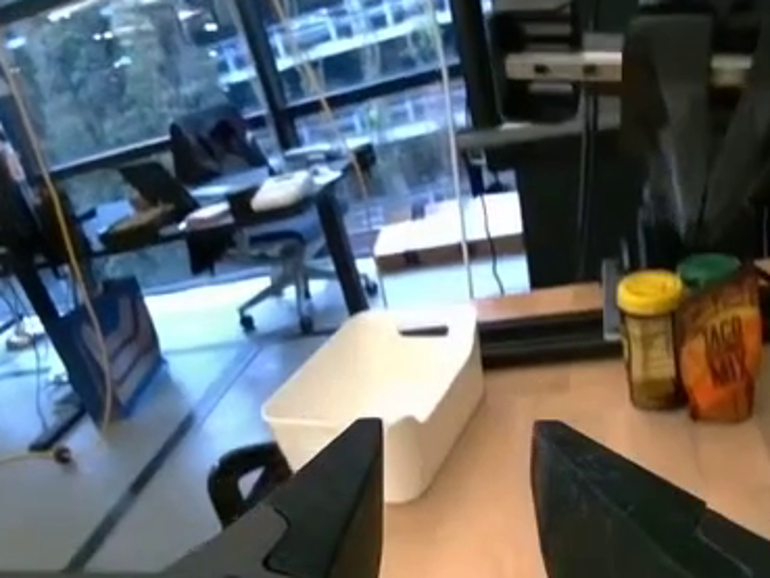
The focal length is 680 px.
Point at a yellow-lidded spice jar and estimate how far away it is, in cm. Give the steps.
Location: (652, 289)
Edges: (651, 270), (651, 407)
Apparent size = 407 - 270 = 137 px
Physical size: about 11.1 cm
Depth = focal length * physical size / apparent size = 680 * 11.1 / 137 = 55.1 cm
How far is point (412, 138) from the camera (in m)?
3.39
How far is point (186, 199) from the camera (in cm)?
217.6
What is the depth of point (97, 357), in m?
2.69
